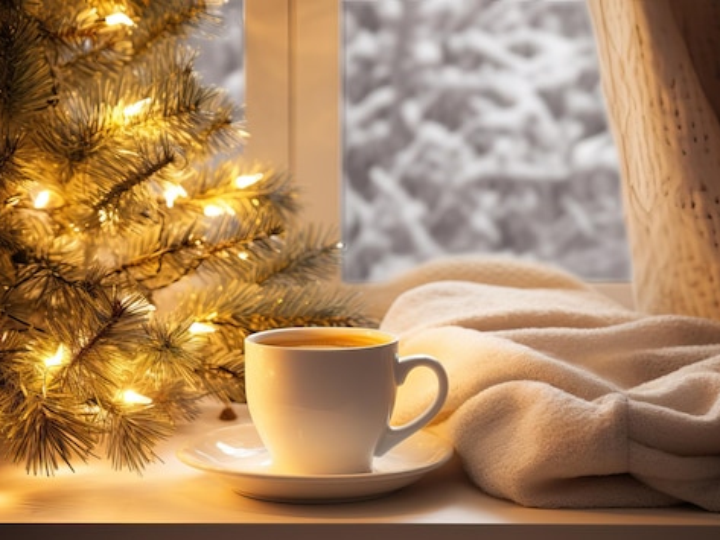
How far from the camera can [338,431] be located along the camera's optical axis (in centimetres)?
78

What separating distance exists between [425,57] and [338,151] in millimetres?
189

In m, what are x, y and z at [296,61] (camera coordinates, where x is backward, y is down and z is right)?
(-1.37, -0.28, -0.09)

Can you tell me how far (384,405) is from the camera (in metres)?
0.79

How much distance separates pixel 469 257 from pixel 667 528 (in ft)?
2.03

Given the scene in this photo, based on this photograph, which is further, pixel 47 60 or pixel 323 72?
pixel 323 72

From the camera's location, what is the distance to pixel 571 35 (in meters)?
1.43

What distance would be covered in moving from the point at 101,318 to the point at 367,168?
2.21ft

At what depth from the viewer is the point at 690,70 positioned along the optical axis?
1.05 m

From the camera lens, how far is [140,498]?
0.81 m

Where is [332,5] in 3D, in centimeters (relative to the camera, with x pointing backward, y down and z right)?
(-136, -36, -4)

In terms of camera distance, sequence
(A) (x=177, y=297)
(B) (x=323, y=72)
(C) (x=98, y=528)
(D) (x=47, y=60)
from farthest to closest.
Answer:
(B) (x=323, y=72)
(A) (x=177, y=297)
(D) (x=47, y=60)
(C) (x=98, y=528)

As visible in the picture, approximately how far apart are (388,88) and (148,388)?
0.67 meters

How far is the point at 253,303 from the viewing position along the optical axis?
103cm

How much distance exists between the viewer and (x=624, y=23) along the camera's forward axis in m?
1.07

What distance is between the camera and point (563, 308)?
1.06 metres

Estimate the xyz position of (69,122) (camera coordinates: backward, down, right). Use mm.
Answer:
(-923, -134, -265)

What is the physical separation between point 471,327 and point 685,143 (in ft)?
0.99

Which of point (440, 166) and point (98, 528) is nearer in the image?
point (98, 528)

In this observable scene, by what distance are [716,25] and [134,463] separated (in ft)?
2.51

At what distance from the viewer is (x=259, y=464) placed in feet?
2.75

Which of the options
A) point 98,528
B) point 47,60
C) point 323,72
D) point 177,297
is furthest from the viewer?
point 323,72

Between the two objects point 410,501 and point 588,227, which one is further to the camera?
point 588,227
